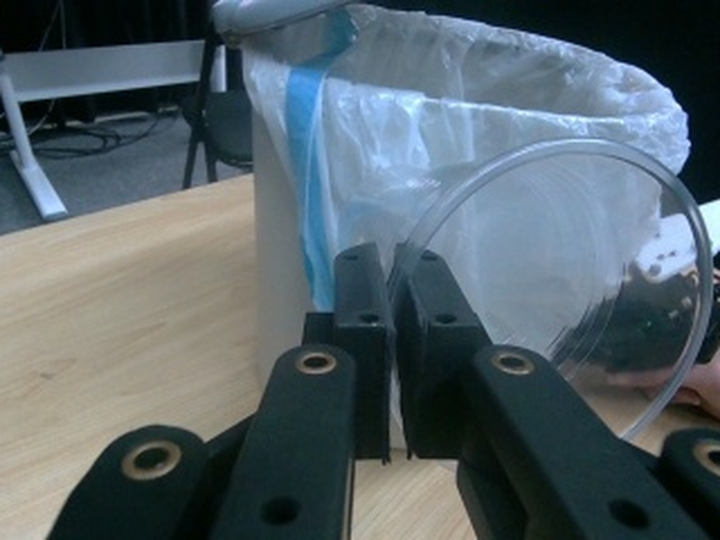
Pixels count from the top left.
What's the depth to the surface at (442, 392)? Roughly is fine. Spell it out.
eight centimetres
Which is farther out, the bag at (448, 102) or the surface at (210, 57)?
the surface at (210, 57)
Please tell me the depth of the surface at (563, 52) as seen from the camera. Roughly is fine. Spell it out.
thirty-one centimetres
